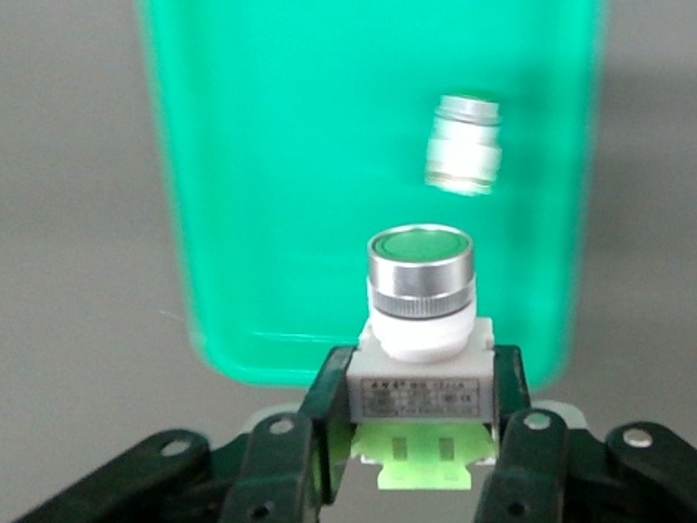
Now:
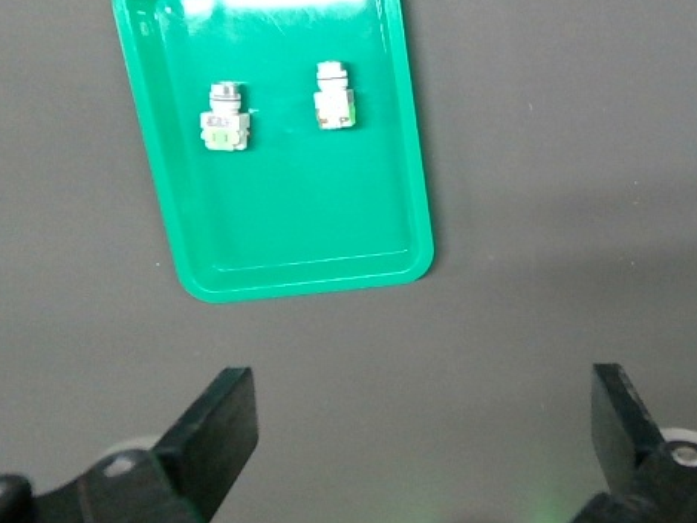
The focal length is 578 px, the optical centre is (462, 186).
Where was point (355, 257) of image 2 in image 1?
hidden
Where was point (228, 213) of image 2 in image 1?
[272, 267]
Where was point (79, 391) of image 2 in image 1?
[45, 446]
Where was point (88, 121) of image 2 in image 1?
[80, 116]
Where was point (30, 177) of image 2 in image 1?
out of view
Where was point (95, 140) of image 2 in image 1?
[89, 144]
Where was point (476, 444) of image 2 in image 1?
out of view
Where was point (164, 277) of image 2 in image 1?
[173, 331]
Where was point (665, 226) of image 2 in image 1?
out of view
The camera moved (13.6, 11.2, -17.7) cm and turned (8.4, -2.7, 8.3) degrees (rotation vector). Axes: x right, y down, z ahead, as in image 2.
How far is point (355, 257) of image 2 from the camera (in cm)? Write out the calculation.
Match in image 1: hidden, so can't triangulate
Depth ≈ 60.2 cm
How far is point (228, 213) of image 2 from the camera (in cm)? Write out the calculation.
Match in image 1: (272, 267)
Lens distortion: small
Corrected for the turn = (272, 267) rotated by (-8.4, 2.7, -8.3) degrees = (316, 379)
Shift in y = 379 - 213 = 166 px
Pixels from centre = 379 - 186 = 193 px
Depth = (focal length × move down - pixels from centre × move ahead) / shift = (578 × 11.2 - 193 × (-17.7)) / 166 = (6473.6 - (-3416.1)) / 166 = 9889.7 / 166 = 59.6 cm
